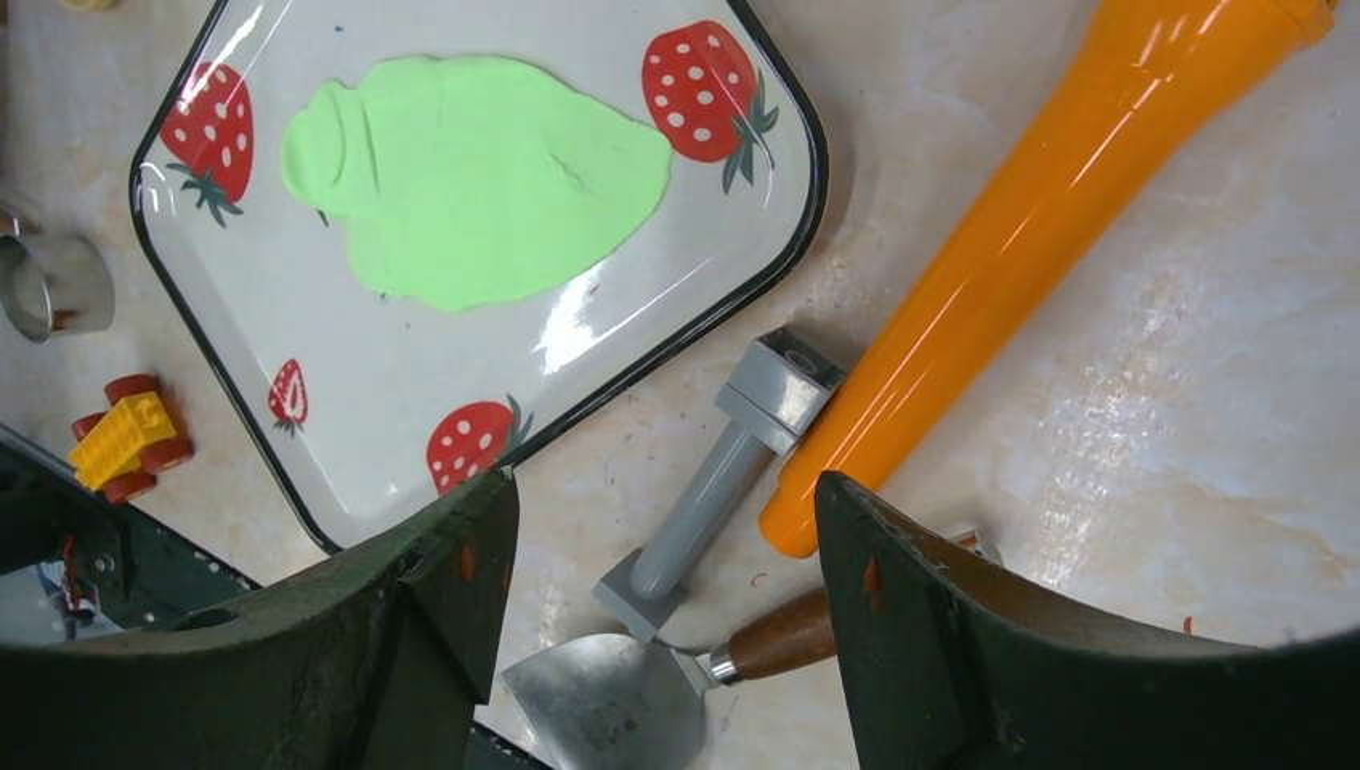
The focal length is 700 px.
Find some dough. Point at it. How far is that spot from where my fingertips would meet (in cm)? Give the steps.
Where the fingertips would meet: at (662, 485), depth ≈ 14.9 cm
Dough: at (488, 180), depth ≈ 30.0 cm
Ahead = object depth − fingertip depth = 30.0 − 14.9 = 15.1 cm
Right of the fingertips ≈ -7.9 cm
Down from the fingertips ≈ -11.1 cm
Total distance = √(ahead² + right² + down²) = √(15.1² + (-7.9)² + (-11.1)²) = 20.3 cm
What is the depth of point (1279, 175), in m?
0.189
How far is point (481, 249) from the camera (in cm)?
31.1
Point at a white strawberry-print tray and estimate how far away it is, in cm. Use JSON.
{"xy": [393, 393], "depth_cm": 35.9}
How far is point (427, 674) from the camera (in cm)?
9.6
